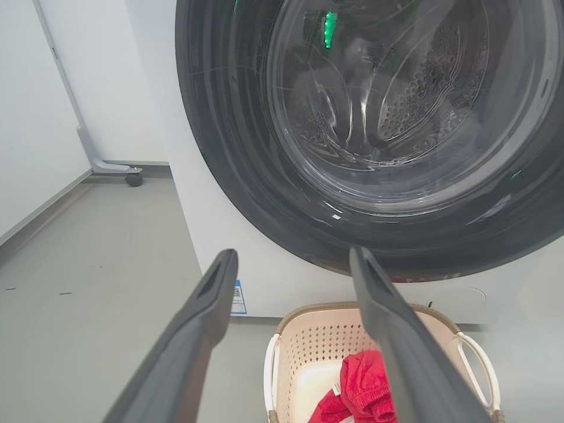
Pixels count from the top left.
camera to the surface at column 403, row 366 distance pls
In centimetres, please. 6.1 centimetres.
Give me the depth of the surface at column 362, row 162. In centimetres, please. I'd estimate 41.8 centimetres.
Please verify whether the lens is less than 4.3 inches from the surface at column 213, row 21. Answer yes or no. No.
